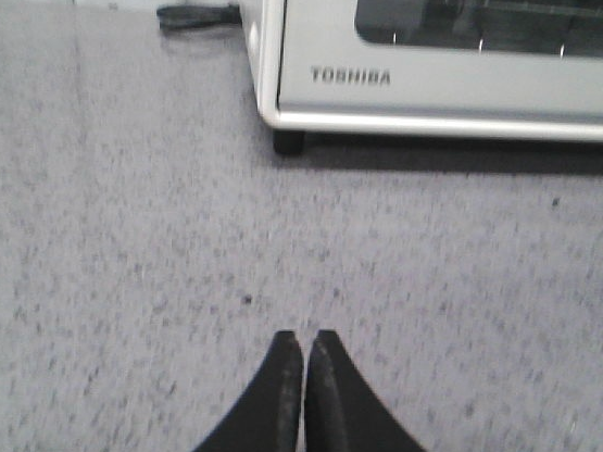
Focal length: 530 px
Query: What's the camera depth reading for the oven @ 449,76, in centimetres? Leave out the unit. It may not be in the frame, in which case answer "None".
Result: 26.8
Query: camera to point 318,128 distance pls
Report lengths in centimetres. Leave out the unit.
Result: 25.6
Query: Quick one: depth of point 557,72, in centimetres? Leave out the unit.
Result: 27.1
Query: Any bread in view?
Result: No.
